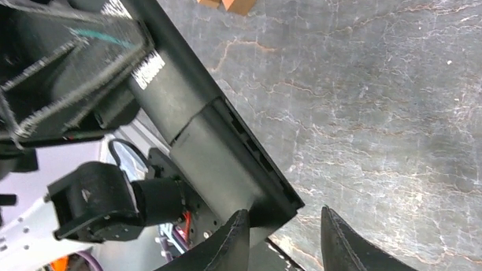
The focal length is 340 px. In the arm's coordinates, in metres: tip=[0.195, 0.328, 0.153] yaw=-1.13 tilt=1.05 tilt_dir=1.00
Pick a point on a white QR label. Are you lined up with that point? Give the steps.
White QR label: pixel (151, 65)
Where the gripper would land if lowered vertically: (285, 215)
Gap right in the image ≈ -0.048 m
Gap up in the image ≈ 0.067 m
Image right, in the arm's axes = (cos(yaw), sin(yaw)) = (cos(-1.13), sin(-1.13)) = (0.427, -0.904)
Image up, in the arm's axes = (-sin(yaw), cos(yaw)) = (0.904, 0.427)
Move = gap right · image right + gap up · image up = -0.048 · (0.427, -0.904) + 0.067 · (0.904, 0.427) = (0.040, 0.072) m
Goal = tip + move = (0.195, 0.328) + (0.040, 0.072) = (0.235, 0.400) m
Distance to move = √(0.040² + 0.072²) = 0.082 m
Lined up (within 0.02 m)? 0.082 ≥ 0.02, so no
